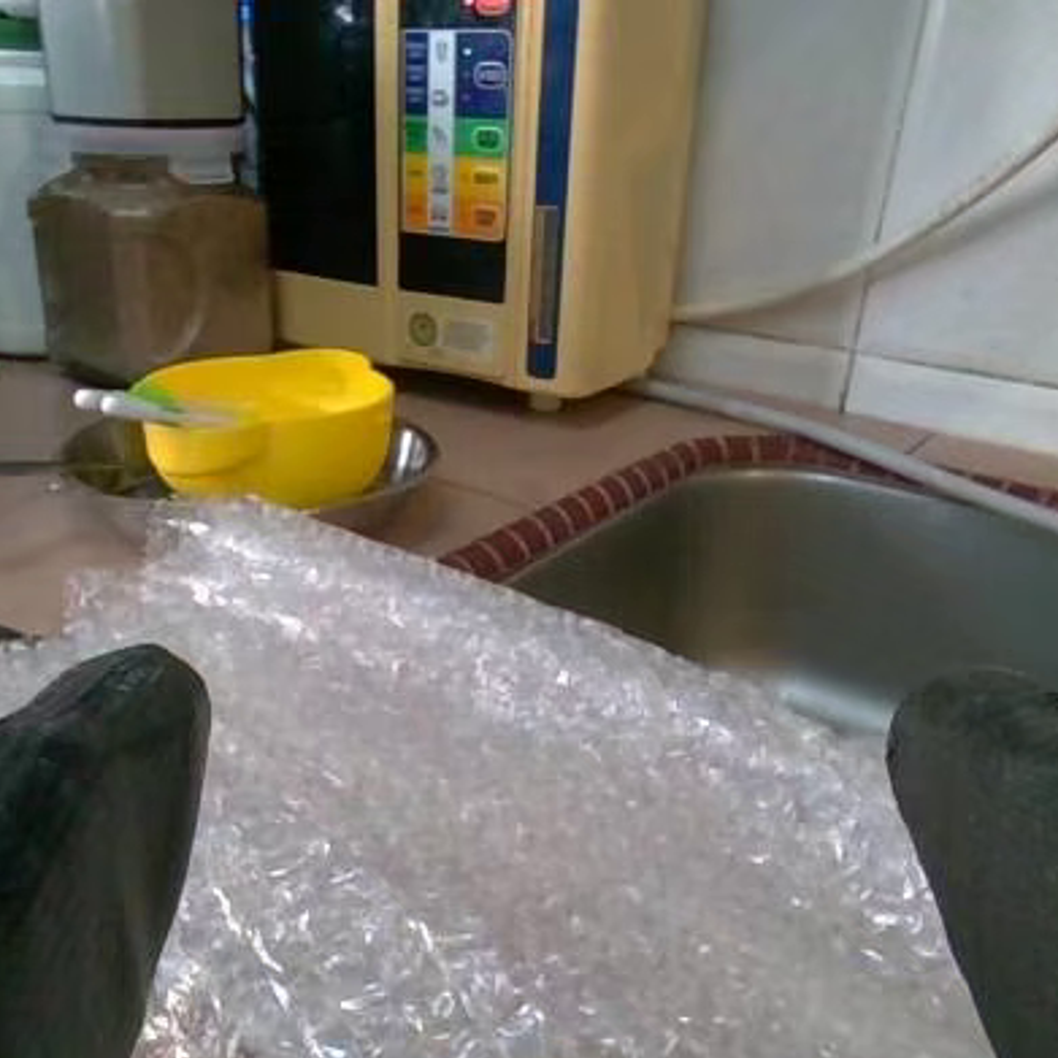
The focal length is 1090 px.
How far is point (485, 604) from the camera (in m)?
0.323
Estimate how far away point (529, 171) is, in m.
0.557
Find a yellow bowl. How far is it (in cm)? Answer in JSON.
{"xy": [307, 447], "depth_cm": 43.1}
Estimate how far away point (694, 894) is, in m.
0.228
